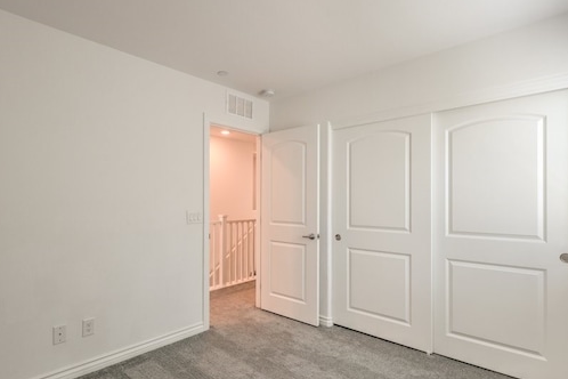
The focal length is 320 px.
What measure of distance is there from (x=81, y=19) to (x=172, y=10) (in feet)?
2.01

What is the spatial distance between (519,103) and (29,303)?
3.44 meters

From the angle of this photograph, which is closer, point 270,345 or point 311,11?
point 311,11

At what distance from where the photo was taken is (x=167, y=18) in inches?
79.4

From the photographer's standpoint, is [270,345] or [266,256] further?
[266,256]

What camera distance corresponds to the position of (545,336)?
2191 mm

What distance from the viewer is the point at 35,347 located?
1.88 meters

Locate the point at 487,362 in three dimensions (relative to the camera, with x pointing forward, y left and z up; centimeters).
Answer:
(238, -144, -124)

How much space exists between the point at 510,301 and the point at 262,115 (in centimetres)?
273

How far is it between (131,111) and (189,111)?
553mm

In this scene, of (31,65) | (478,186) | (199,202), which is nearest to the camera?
(31,65)

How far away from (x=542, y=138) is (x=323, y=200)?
1.65 m

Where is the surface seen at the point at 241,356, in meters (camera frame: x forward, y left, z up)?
(2.45, 0.34, -1.31)

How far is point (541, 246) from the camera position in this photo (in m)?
2.23

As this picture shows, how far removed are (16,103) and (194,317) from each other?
2126 mm

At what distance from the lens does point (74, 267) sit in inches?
81.6

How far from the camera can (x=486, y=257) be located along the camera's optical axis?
2.41 meters

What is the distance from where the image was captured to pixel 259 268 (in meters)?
3.57

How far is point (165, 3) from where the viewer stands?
1867 mm

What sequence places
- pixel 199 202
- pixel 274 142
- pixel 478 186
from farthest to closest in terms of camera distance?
pixel 274 142 → pixel 199 202 → pixel 478 186

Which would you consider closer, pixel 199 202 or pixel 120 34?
pixel 120 34

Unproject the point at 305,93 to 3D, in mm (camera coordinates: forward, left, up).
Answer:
(3405, -199, 988)

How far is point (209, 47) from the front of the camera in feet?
7.86
